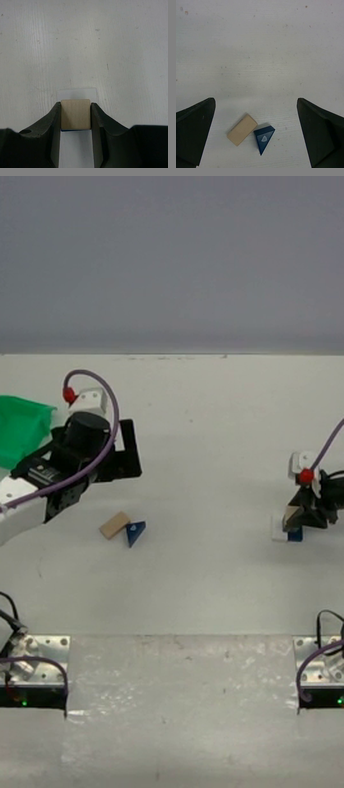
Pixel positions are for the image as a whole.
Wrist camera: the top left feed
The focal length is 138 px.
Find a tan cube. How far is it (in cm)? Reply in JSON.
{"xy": [75, 115], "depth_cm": 13.5}
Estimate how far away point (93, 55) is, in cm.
21.7
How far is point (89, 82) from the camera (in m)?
0.21
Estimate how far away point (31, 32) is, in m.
0.22
